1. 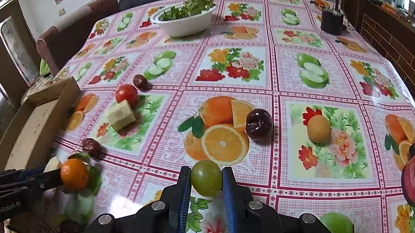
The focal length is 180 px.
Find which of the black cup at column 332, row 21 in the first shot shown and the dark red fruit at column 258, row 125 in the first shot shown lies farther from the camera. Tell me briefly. I'd go with the black cup.
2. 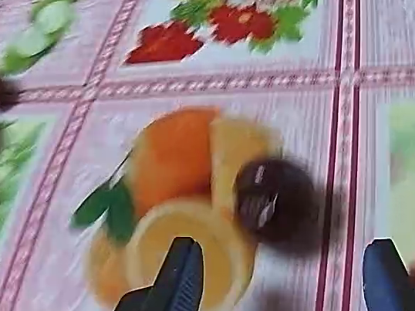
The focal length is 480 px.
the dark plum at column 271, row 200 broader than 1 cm Yep
